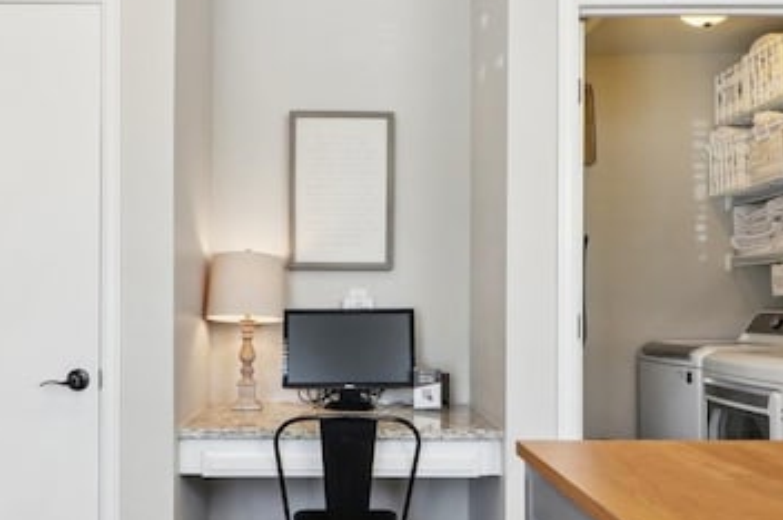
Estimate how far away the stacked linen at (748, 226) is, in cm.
392.0
